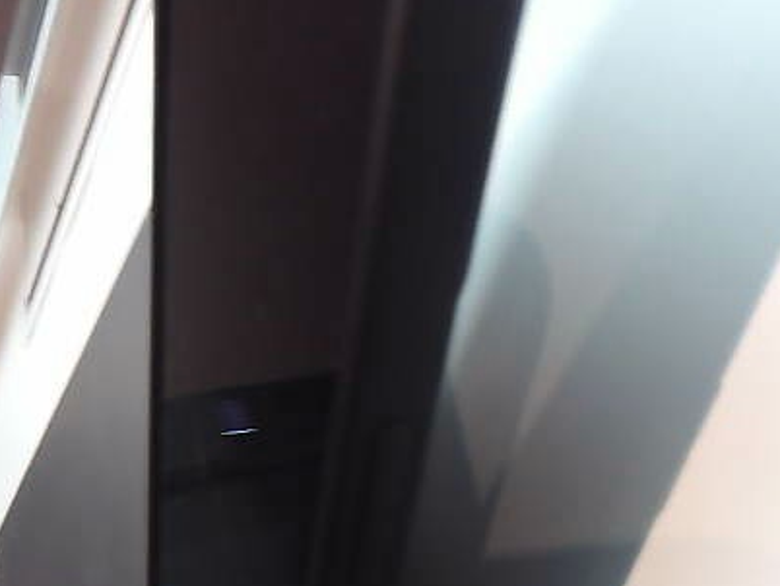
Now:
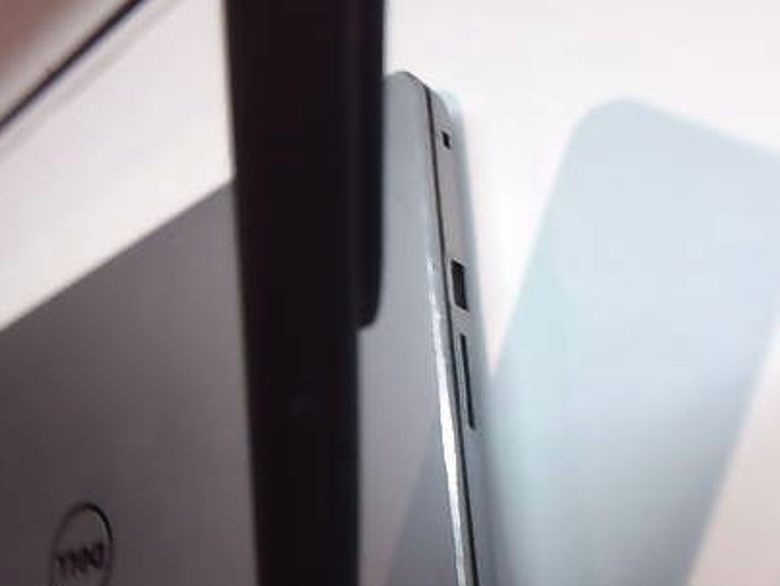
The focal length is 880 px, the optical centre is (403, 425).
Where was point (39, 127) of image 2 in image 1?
[58, 264]
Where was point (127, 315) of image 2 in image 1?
[84, 434]
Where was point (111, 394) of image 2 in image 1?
[81, 524]
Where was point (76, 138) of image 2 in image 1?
[77, 265]
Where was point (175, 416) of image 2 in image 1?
[116, 537]
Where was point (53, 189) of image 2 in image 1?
[69, 321]
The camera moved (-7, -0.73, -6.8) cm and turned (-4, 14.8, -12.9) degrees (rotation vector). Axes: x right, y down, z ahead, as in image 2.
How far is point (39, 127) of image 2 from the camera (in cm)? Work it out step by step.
In image 1: (58, 264)
Lens distortion: small
Corrected for the turn = (58, 264) rotated by (4, -14.8, 12.9) degrees = (-186, 56)
Shift in x = -186 − 39 = -225 px
Pixels from centre = -186 − 403 = -589 px
Depth = (focal length × move right − pixels from centre × move ahead) / shift = (880 × (-7) − (-589) × (-6.8)) / (-225) = (-6160 − 4005.2) / (-225) = -10165.2 / (-225) = 45.2 cm
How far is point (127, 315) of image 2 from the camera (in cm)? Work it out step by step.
In image 1: (84, 434)
Lens distortion: small
Corrected for the turn = (84, 434) rotated by (4, -14.8, 12.9) degrees = (-193, 259)
Shift in x = -193 − 127 = -320 px
Pixels from centre = -193 − 403 = -596 px
Depth = (focal length × move right − pixels from centre × move ahead) / shift = (880 × (-7) − (-596) × (-6.8)) / (-320) = (-6160 − 4052.8) / (-320) = -10212.8 / (-320) = 31.9 cm
